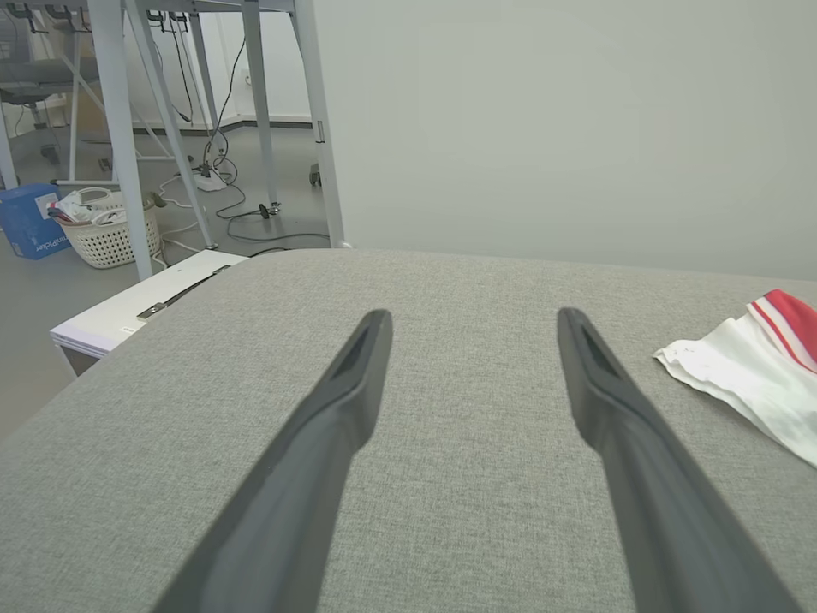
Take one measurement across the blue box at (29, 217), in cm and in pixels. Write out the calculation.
Real span ≈ 21.0 cm
Opposite edges: (21, 187), (40, 257)
Span in pixels = √((40 − 21)² + (257 − 187)²) = 73 px
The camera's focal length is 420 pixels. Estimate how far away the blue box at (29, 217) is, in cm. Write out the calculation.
Depth = focal length × real span ÷ span in pixels = 420 × 21.0 ÷ 73 = 120.8 cm
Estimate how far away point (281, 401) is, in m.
0.273
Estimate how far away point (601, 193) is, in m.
0.637
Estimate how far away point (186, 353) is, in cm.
32.3
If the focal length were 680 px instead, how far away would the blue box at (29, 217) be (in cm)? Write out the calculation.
Depth = focal length × real span ÷ span in pixels = 680 × 21.0 ÷ 73 = 195.6 cm
